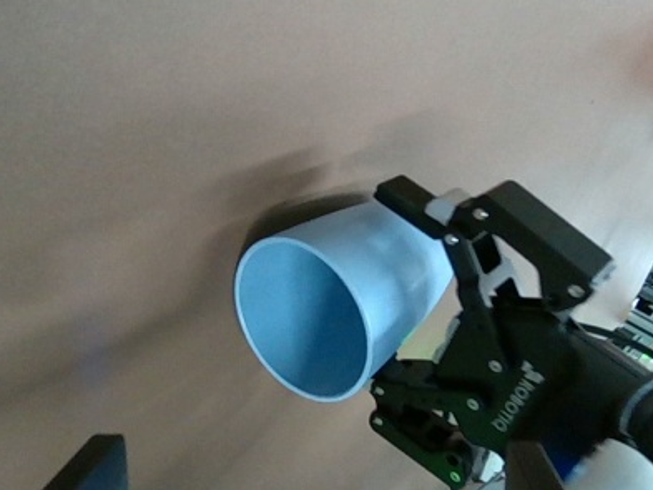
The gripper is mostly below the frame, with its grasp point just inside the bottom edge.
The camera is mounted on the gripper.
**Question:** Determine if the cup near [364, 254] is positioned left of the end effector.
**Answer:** no

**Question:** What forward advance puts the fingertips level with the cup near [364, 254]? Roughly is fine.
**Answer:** roughly 12 centimeters

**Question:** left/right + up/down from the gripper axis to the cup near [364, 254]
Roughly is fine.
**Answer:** right 1 centimeter, then up 4 centimeters

